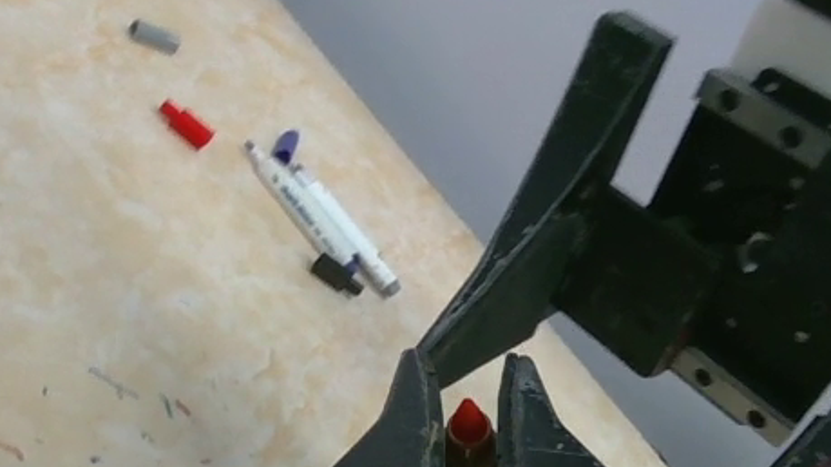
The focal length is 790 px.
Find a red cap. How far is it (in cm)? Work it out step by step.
Position in the image: (189, 127)
Opposite edges: (162, 103), (207, 142)
Span in the image = √((207 − 162)² + (142 − 103)²) = 60 px
Real span ≈ 3.6 cm
Depth = focal length × real span / span in the image = 790 × 3.6 / 60 = 47.4 cm
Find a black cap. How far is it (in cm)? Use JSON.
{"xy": [326, 268], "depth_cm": 48.5}
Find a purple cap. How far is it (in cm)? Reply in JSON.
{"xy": [285, 147], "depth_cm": 53.6}
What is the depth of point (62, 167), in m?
0.397
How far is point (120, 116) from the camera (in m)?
0.450
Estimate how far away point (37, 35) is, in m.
0.445
